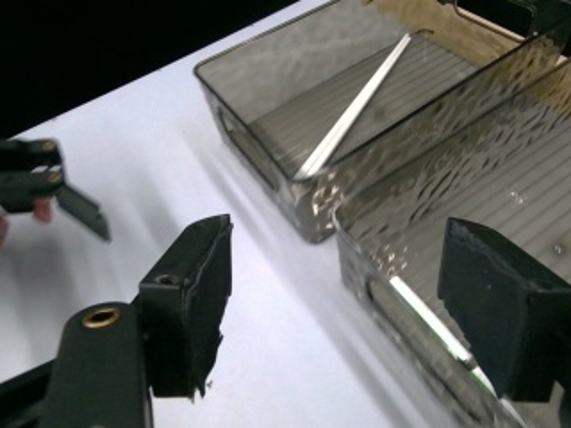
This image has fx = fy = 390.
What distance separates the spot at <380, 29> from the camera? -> 390 millimetres
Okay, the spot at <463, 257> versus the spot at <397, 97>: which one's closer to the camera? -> the spot at <463, 257>
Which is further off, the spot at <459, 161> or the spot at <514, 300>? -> the spot at <459, 161>
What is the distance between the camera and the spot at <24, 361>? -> 276 millimetres
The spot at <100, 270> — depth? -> 310 millimetres
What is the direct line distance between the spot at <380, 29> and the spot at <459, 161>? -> 203 millimetres
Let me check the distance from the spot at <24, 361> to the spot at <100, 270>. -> 78 millimetres
